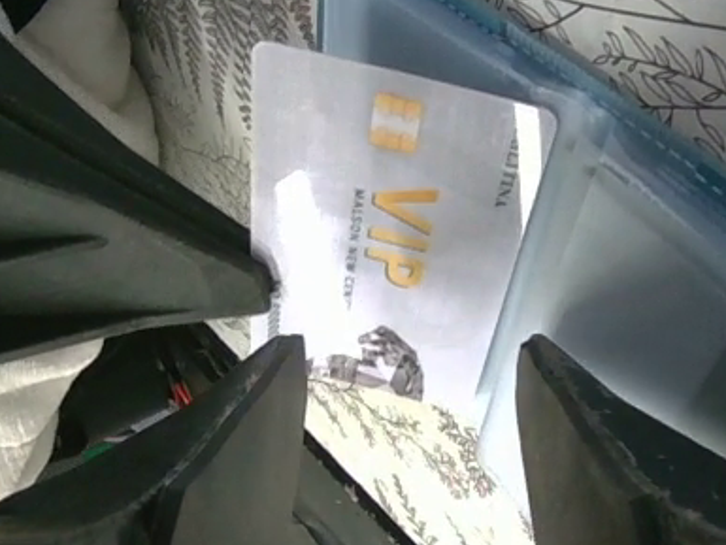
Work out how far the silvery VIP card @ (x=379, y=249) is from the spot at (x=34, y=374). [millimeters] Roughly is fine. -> My estimate is 134 mm.
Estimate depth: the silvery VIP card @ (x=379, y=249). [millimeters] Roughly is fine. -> It's roughly 165 mm from the lens.
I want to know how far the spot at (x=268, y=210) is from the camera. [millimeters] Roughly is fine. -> Its depth is about 166 mm.
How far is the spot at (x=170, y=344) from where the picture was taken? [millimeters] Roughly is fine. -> Somewhere near 464 mm.
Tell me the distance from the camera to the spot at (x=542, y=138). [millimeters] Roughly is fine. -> Depth: 135 mm.
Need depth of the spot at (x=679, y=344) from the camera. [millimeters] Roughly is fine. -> It's about 128 mm away.
